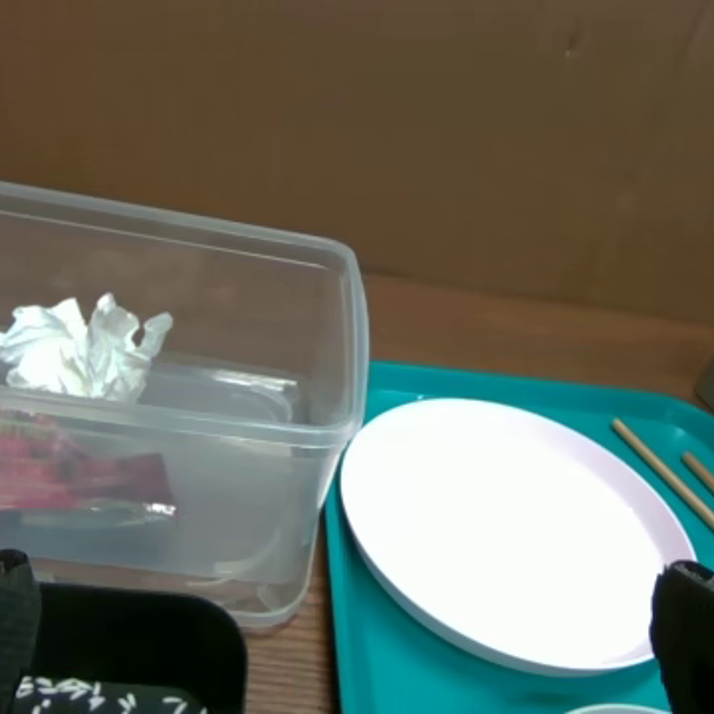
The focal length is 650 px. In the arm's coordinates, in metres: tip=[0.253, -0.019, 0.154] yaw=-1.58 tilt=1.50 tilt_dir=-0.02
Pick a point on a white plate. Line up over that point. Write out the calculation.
White plate: pixel (520, 536)
Going straight down, the gripper lands: below the image
Error right in the image ~ 0.123 m
Error up in the image ~ 0.181 m
Image right, in the arm's axes = (cos(yaw), sin(yaw)) = (cos(-1.58), sin(-1.58)) = (-0.009, -1.000)
Image up, in the arm's axes = (-sin(yaw), cos(yaw)) = (1.000, -0.009)
Move = error right * image right + error up * image up = 0.123 * (-0.009, -1.000) + 0.181 * (1.000, -0.009) = (0.180, -0.125) m
Target = tip + move = (0.253, -0.019) + (0.180, -0.125) = (0.433, -0.144) m
Distance to move = sqrt(0.180**2 + (-0.125)**2) = 0.219 m
Already lined up (within 0.02 m)? 0.219 >= 0.02, so no
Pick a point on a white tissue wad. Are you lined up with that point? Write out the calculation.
White tissue wad: pixel (76, 357)
Going straight down, the gripper lands: below the image
Error right in the image ~ -0.119 m
Error up in the image ~ 0.218 m
Image right, in the arm's axes = (cos(yaw), sin(yaw)) = (cos(-1.58), sin(-1.58)) = (-0.009, -1.000)
Image up, in the arm's axes = (-sin(yaw), cos(yaw)) = (1.000, -0.009)
Move = error right * image right + error up * image up = -0.119 * (-0.009, -1.000) + 0.218 * (1.000, -0.009) = (0.219, 0.117) m
Target = tip + move = (0.253, -0.019) + (0.219, 0.117) = (0.472, 0.098) m
Distance to move = sqrt(0.219**2 + 0.117**2) = 0.248 m
Lined up (within 0.02 m)? 0.248 >= 0.02, so no
